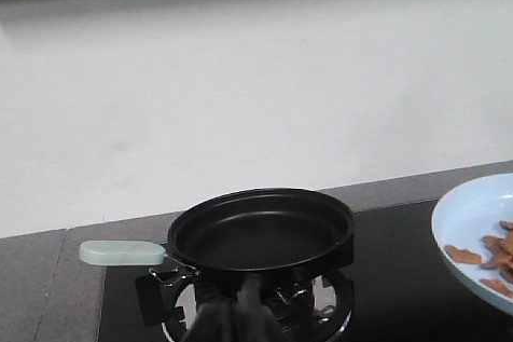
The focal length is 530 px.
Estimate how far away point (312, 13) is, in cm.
65.6
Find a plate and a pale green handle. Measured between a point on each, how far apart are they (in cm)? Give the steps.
Plate: pixel (470, 213), depth ≈ 43.3 cm
Pale green handle: pixel (94, 251), depth ≈ 37.9 cm
Gap in the image plane ≈ 29.3 cm
Depth gap = 43.3 − 37.9 = 5.4 cm
Straight-line distance = √(gap in the image plane² + depth gap²) = √(29.3² + 5.4²) = 29.8 cm
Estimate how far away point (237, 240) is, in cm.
51.6
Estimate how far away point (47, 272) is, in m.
0.61
